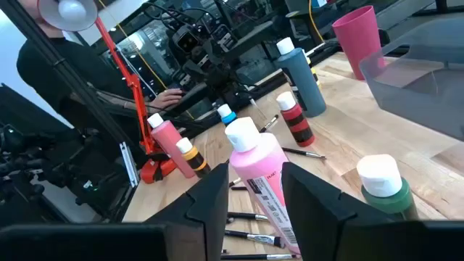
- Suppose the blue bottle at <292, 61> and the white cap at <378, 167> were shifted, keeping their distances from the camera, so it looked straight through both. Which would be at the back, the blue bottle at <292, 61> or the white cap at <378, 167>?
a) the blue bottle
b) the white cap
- a
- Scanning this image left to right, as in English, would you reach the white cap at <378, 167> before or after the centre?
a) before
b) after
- b
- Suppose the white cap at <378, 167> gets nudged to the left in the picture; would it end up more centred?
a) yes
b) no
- a
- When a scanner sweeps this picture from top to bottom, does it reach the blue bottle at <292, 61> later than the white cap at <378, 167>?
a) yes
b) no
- b
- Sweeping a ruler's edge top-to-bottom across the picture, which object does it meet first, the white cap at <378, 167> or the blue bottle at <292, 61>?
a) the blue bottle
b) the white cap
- a
